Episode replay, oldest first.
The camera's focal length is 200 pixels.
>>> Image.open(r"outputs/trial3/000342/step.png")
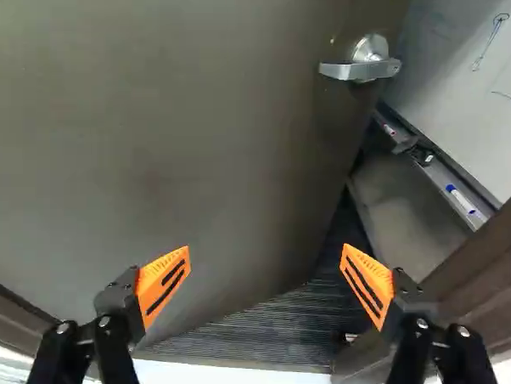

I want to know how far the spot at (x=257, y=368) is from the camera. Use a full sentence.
From the lens, the spot at (x=257, y=368) is about 79.8 centimetres away.
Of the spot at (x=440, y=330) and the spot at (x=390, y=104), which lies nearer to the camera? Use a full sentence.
Out of the spot at (x=440, y=330) and the spot at (x=390, y=104), closest to the camera is the spot at (x=440, y=330).
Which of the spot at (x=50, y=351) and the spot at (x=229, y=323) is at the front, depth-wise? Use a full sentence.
Of the spot at (x=229, y=323) and the spot at (x=50, y=351), the one nearer the lens is the spot at (x=50, y=351).
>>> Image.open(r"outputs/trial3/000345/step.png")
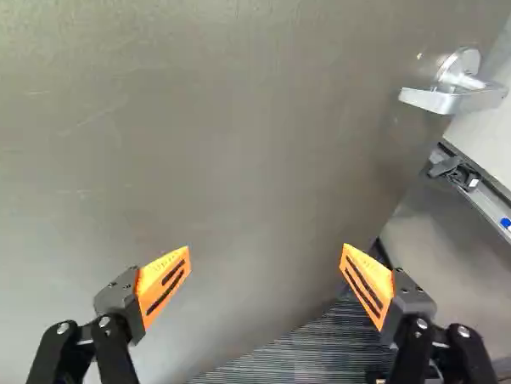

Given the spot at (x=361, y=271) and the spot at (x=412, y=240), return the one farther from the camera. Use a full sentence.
Comparing the spot at (x=412, y=240) and the spot at (x=361, y=271), the more distant object is the spot at (x=412, y=240).
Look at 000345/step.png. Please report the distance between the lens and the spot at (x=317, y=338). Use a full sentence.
The range from the camera to the spot at (x=317, y=338) is 86.9 centimetres.
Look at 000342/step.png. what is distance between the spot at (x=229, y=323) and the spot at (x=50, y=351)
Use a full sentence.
The straight-line distance between the spot at (x=229, y=323) and the spot at (x=50, y=351) is 97.5 centimetres.
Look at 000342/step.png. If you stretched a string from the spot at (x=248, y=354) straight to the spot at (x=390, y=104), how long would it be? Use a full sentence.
The actual distance between the spot at (x=248, y=354) and the spot at (x=390, y=104) is close to 139.7 centimetres.
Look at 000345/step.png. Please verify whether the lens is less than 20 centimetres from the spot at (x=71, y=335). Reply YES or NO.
YES
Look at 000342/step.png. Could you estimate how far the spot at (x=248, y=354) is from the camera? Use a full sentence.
The range from the camera to the spot at (x=248, y=354) is 84.2 centimetres.
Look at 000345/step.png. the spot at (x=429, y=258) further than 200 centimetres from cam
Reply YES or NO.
NO
